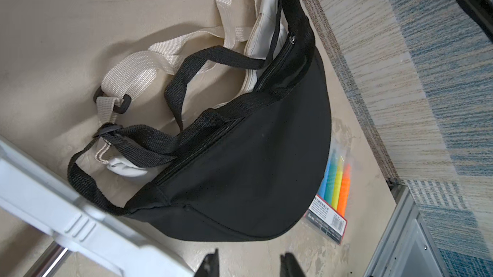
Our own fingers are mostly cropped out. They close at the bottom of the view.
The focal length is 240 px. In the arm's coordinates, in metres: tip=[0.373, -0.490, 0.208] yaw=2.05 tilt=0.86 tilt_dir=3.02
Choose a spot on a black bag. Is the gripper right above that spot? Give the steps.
Black bag: pixel (235, 189)
Spot straight below the gripper: (252, 266)
Gap right in the image ≈ 0.074 m (as if seen from straight overhead; perspective puts the point's pixel left of the landing spot)
Gap up in the image ≈ 0.025 m
Image right, in the arm's axes = (cos(yaw), sin(yaw)) = (cos(2.05), sin(2.05)) = (-0.461, 0.887)
Image up, in the arm's axes = (-sin(yaw), cos(yaw)) = (-0.887, -0.461)
Move = gap right × image right + gap up × image up = 0.074 × (-0.461, 0.887) + 0.025 × (-0.887, -0.461) = (-0.056, 0.054) m
Goal = tip + move = (0.373, -0.490) + (-0.056, 0.054) = (0.317, -0.436) m
Length of the move = √((-0.056)² + 0.054²) = 0.078 m
Lined up (within 0.02 m)? 0.078 ≥ 0.02, so no
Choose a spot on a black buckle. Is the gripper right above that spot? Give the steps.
Black buckle: pixel (120, 108)
Spot straight below the gripper: (252, 266)
Gap right in the image ≈ -0.041 m
Gap up in the image ≈ 0.094 m
Image right, in the arm's axes = (cos(yaw), sin(yaw)) = (cos(2.05), sin(2.05)) = (-0.461, 0.887)
Image up, in the arm's axes = (-sin(yaw), cos(yaw)) = (-0.887, -0.461)
Move = gap right × image right + gap up × image up = -0.041 × (-0.461, 0.887) + 0.094 × (-0.887, -0.461) = (-0.064, -0.080) m
Goal = tip + move = (0.373, -0.490) + (-0.064, -0.080) = (0.309, -0.570) m
Length of the move = √((-0.064)² + (-0.080)²) = 0.102 m
Lined up (within 0.02 m)? 0.102 ≥ 0.02, so no
